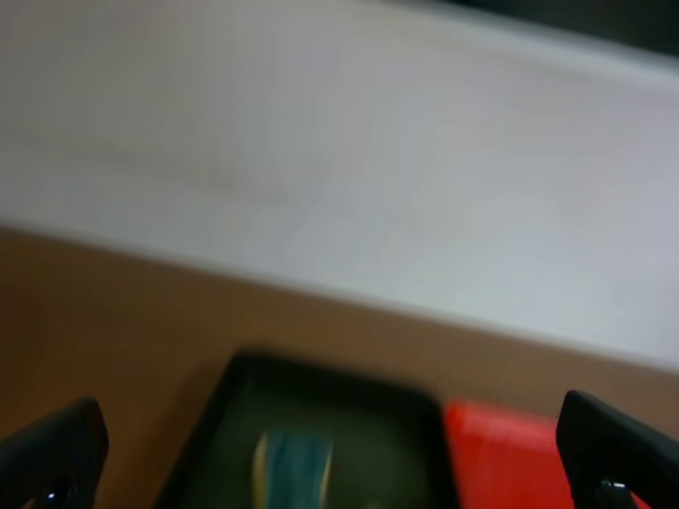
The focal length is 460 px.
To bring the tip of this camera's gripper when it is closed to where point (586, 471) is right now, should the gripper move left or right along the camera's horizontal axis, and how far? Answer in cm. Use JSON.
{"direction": "right", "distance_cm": 4.8}

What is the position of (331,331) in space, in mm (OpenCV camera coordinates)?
(-10, 94, 558)

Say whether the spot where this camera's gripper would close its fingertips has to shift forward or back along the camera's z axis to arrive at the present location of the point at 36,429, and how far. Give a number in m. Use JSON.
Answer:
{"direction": "back", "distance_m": 0.020}

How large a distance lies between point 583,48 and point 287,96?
0.358m

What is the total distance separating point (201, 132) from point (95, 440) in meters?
0.547

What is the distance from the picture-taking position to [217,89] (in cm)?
56.9

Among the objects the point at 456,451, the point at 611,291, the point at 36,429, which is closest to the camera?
the point at 36,429

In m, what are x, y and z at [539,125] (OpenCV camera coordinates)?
(0.249, -0.161, 0.572)

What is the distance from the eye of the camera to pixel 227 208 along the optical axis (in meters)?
0.617

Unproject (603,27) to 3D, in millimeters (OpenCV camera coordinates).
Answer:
(316, -272, 548)

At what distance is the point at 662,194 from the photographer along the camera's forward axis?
59.6 centimetres

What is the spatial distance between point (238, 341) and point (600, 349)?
1.726 feet

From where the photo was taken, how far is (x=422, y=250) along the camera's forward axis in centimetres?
63.0

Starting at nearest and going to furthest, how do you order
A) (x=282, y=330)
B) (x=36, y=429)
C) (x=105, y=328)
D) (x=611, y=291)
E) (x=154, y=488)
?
(x=36, y=429)
(x=154, y=488)
(x=105, y=328)
(x=282, y=330)
(x=611, y=291)

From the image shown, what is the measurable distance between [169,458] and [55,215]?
17.60 inches

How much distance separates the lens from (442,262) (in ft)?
2.081

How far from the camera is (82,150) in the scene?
599 mm

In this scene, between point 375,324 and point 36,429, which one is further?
point 375,324

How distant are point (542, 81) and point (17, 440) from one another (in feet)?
2.021

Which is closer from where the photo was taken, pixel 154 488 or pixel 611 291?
pixel 154 488

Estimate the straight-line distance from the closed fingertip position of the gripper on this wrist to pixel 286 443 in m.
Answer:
0.257

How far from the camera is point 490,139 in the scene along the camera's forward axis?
579 mm

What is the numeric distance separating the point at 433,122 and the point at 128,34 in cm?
38.9

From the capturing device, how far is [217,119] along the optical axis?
0.580 meters

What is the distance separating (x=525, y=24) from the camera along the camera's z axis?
0.540m

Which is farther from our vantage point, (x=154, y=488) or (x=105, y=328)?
(x=105, y=328)

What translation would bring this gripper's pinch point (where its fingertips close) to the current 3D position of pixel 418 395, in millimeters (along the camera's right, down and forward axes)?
(72, 93, 318)
